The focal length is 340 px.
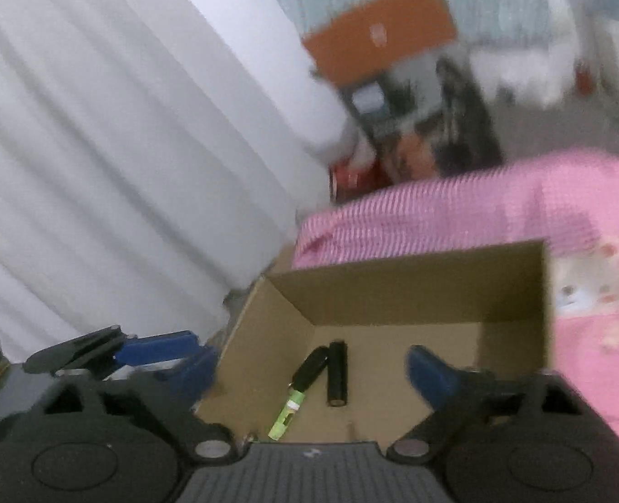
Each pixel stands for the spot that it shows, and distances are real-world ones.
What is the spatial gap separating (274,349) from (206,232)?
1.013 metres

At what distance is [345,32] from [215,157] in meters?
0.730

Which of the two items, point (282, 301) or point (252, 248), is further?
point (252, 248)

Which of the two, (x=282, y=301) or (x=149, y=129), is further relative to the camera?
(x=149, y=129)

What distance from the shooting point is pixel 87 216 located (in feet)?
3.187

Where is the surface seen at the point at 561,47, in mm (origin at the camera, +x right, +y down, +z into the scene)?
(1105, -936, 997)

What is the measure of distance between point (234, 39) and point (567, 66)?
1.455 meters

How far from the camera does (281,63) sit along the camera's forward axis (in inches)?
52.25

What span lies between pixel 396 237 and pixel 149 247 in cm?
97.7

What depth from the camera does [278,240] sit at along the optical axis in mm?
1519

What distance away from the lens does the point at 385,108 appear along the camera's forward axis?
3.295ft

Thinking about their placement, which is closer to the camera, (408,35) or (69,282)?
(408,35)

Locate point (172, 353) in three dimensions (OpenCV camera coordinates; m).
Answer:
(-0.093, 0.068, 0.210)

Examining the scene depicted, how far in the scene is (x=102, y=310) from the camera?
3.237 ft

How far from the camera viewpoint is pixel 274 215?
4.934 feet

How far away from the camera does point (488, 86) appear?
1324 millimetres

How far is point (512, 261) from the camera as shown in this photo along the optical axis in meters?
0.239

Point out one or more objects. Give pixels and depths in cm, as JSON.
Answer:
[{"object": "black-and-green marker", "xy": [297, 396], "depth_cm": 36.9}, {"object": "short black cylinder", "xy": [337, 373], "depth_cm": 35.4}, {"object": "pink striped cloth", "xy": [589, 369], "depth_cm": 21.1}, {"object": "open cardboard box", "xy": [407, 296], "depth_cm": 32.9}, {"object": "white curtain", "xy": [88, 141], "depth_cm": 95.7}]
